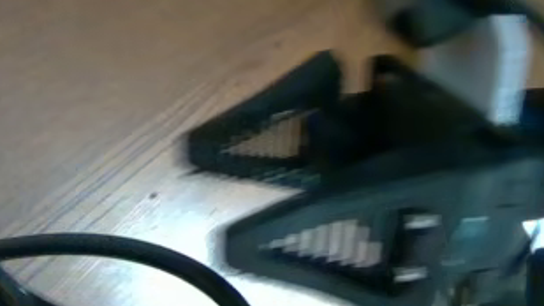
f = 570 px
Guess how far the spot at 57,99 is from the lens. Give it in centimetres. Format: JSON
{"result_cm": 40.2}
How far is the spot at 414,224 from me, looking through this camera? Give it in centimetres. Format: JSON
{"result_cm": 17.8}
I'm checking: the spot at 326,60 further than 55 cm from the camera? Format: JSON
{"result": false}
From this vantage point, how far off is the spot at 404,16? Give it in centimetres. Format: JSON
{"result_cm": 19.9}
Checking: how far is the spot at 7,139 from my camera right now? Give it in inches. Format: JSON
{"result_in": 14.5}
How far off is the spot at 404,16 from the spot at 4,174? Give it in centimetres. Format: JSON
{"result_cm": 27.8}
